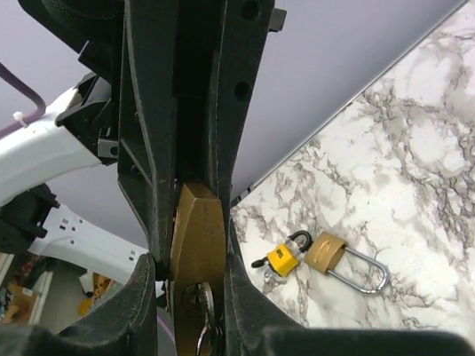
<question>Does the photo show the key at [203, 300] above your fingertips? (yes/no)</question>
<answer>No.</answer>
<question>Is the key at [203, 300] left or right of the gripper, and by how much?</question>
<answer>Right 0.3 centimetres.</answer>
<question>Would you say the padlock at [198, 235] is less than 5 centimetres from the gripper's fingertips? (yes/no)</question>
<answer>Yes.</answer>
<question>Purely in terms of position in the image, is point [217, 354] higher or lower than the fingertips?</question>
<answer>Lower.</answer>
